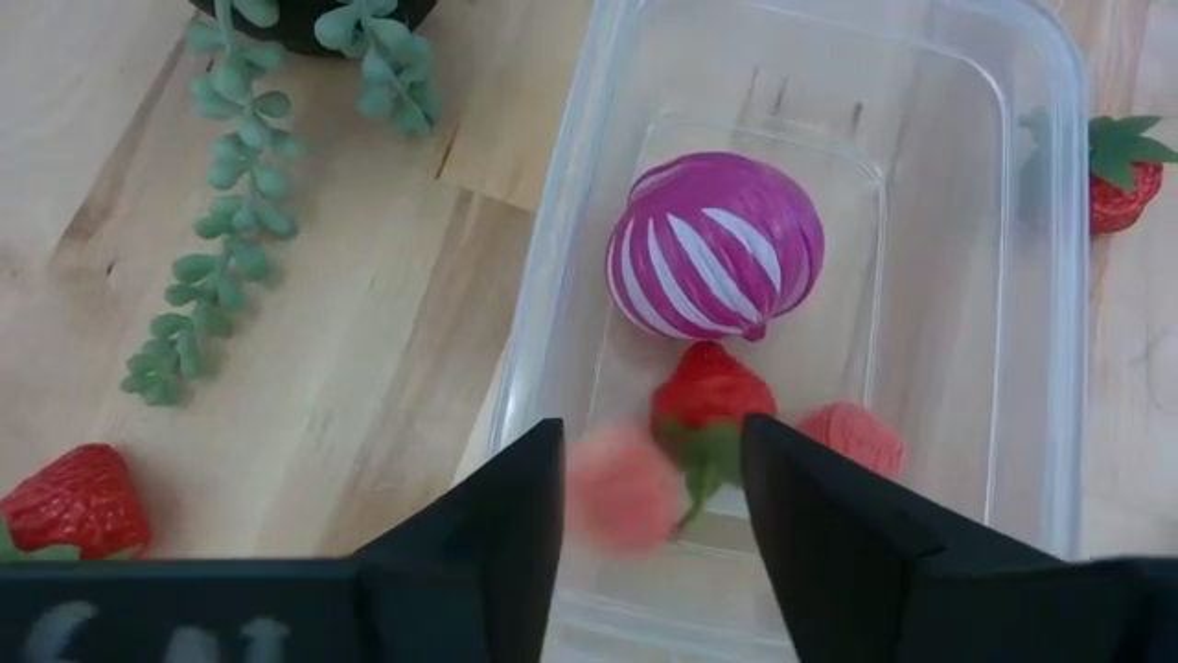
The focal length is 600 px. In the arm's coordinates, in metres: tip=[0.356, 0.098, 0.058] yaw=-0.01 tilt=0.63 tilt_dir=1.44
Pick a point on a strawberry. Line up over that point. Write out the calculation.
Strawberry: at (709, 398)
Spot straight below the gripper: (624, 457)
Offset right in the picture ≈ 0.021 m
Offset up in the picture ≈ 0.014 m
Picture right, in the arm's axes = (cos(yaw), sin(yaw)) = (cos(-0.01), sin(-0.01)) = (1.000, -0.010)
Picture up, in the arm's axes = (-sin(yaw), cos(yaw)) = (0.010, 1.000)
Move = offset right × picture right + offset up × picture up = 0.021 × (1.000, -0.010) + 0.014 × (0.010, 1.000) = (0.021, 0.014) m
New position = tip + move = (0.356, 0.098) + (0.021, 0.014) = (0.377, 0.112) m
Length of the move = √(0.021² + 0.014²) = 0.025 m
Lined up to begin with (within 0.02 m)? 0.025 ≥ 0.02, so no
